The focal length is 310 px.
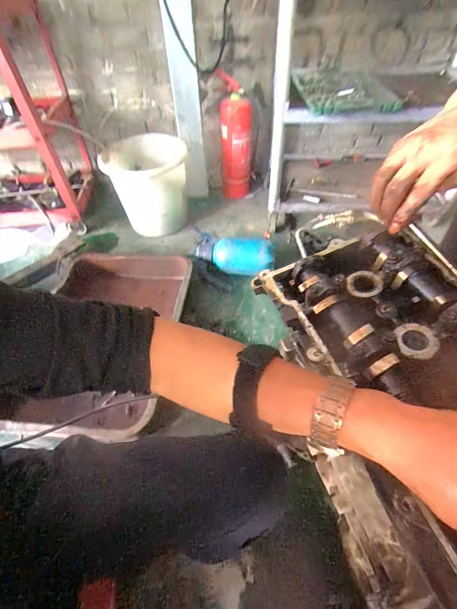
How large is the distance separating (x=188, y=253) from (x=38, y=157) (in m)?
0.778

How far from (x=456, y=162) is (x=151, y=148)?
114.6 centimetres

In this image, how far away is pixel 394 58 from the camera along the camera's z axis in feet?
4.426

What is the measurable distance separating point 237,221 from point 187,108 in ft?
1.503

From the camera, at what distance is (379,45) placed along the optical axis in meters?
1.329

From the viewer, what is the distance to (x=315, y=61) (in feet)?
4.326

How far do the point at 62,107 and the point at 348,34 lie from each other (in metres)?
1.196

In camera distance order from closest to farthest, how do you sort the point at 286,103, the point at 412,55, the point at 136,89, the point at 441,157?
the point at 441,157 < the point at 286,103 < the point at 136,89 < the point at 412,55

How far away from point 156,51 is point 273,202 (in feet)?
2.247

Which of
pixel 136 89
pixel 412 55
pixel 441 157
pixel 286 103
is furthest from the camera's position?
pixel 412 55

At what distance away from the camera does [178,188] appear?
1175 millimetres

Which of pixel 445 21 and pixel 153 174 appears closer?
pixel 153 174

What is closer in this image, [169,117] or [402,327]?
[402,327]

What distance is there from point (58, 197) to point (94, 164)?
23.2cm

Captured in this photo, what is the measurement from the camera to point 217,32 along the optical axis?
1313 mm

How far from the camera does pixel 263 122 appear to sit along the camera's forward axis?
1.264 m

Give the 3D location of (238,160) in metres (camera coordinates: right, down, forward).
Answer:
(0.047, -0.645, 1.397)

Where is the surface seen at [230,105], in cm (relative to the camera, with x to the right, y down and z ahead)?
(0.8, -77.2, 121.4)

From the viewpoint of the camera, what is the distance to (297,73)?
126.0 centimetres

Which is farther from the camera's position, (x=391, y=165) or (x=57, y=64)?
(x=57, y=64)

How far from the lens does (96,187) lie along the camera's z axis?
124.8 cm

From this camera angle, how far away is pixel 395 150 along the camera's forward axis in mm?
330

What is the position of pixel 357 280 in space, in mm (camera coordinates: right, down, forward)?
(156, -29, 378)
